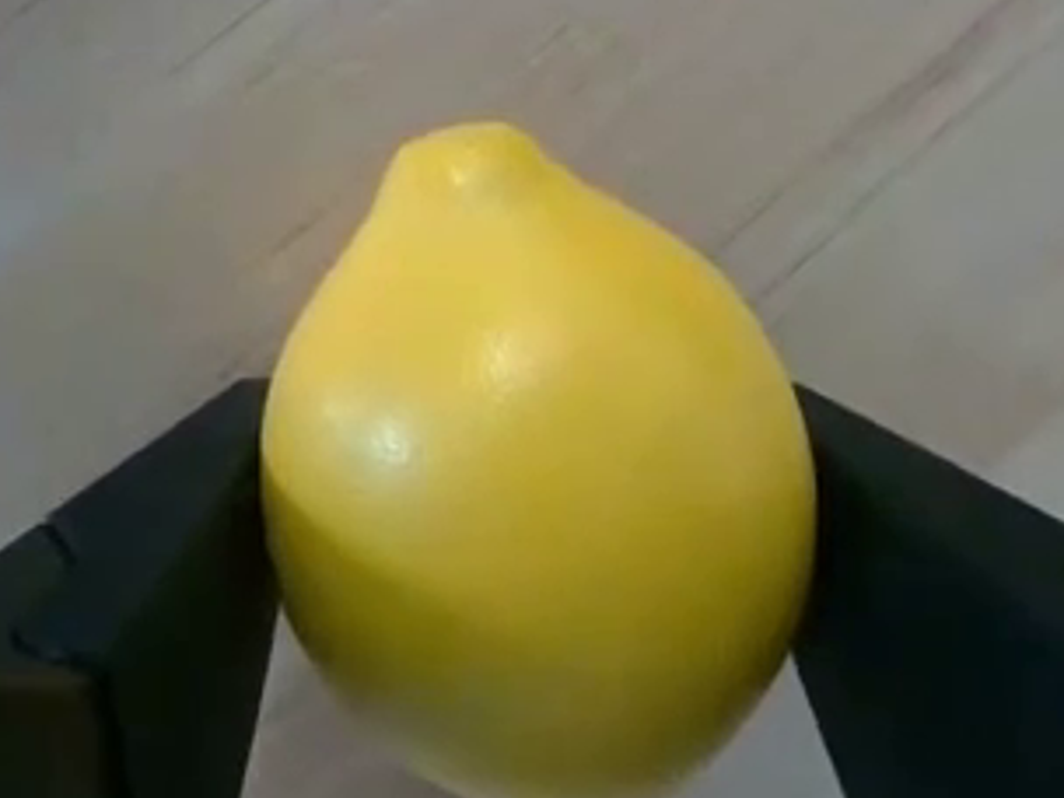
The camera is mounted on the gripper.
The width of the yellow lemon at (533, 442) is 43 mm.
